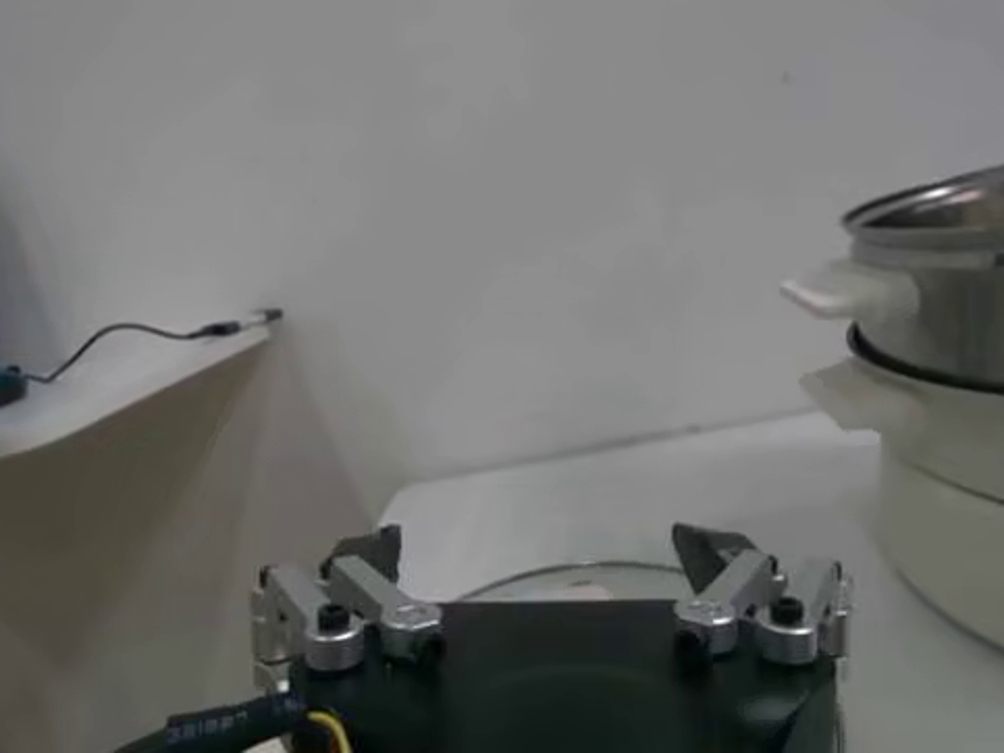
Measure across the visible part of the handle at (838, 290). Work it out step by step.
Actual size ≈ 6.9 cm
Edge pixels: (782, 290), (917, 290)
Size in the image = 917 - 782 = 135 px
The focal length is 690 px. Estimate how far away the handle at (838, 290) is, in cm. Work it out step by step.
Distance from the camera = focal length * actual size / size in the image = 690 * 6.9 / 135 = 35.3 cm
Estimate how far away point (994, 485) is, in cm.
31.3
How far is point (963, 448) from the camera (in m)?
0.322
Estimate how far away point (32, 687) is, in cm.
92.9
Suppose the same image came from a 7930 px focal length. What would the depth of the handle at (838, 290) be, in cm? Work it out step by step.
Distance from the camera = focal length * actual size / size in the image = 7930 * 6.9 / 135 = 405.3 cm
